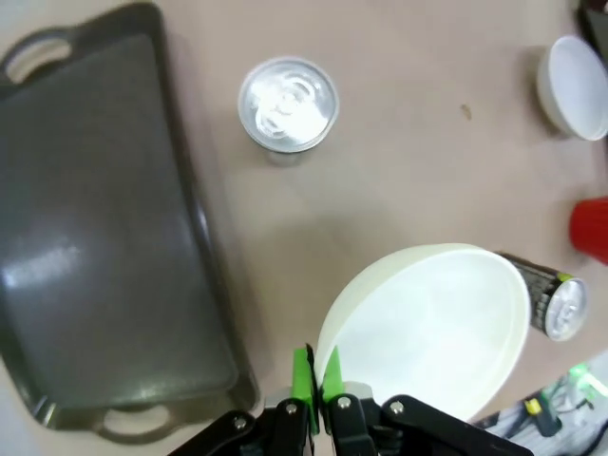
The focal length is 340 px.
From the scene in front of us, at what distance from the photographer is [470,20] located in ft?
0.912

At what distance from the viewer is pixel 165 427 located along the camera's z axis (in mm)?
283

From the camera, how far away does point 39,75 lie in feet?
0.797

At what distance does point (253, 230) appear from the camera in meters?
0.289

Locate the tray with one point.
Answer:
[96, 238]

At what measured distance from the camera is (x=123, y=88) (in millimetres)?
258

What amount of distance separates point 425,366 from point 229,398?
0.214m

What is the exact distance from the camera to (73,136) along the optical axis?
0.258 m

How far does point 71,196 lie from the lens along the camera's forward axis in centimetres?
26.5

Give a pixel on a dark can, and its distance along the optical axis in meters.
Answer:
[538, 293], 0.218 meters

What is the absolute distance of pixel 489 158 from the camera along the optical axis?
0.984 ft

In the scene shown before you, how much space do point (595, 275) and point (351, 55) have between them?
408 mm

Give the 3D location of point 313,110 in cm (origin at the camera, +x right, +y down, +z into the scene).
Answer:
(0.5, -6.3, 16.9)

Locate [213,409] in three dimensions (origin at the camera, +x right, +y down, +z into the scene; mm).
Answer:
(-86, 168, 291)

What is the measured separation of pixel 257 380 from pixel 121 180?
22.2cm

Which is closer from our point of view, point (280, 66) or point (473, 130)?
point (280, 66)

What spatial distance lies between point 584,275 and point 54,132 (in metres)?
0.617

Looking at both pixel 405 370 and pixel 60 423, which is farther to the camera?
pixel 60 423

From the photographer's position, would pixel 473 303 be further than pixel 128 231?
No
